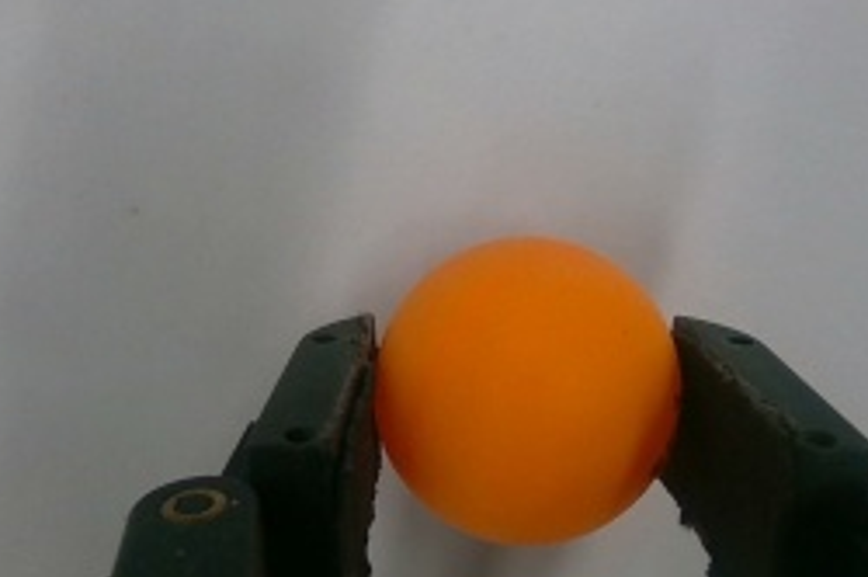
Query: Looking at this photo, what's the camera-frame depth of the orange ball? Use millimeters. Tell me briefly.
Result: The depth of the orange ball is 76 millimetres.
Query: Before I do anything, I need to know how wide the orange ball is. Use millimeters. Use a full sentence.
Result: Side to side, the width of the orange ball is about 34 millimetres.
